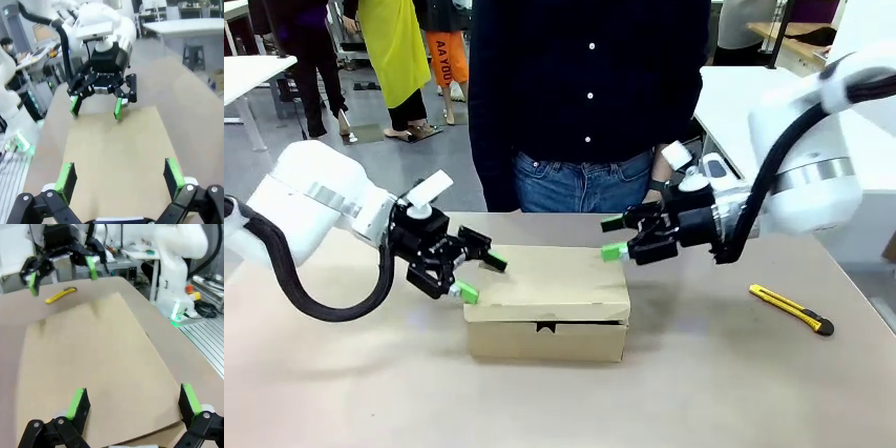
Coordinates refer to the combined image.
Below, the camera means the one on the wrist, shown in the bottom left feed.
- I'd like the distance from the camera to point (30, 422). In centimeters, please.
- 9.3 centimeters, roughly.
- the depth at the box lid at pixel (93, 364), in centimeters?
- The depth is 19.8 centimeters.
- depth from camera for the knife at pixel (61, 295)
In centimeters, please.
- Looks like 58.2 centimeters.
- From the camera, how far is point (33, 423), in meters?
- Its depth is about 0.093 meters.
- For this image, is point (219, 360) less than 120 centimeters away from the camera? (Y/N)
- Y.
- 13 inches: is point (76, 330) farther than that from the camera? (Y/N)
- N.
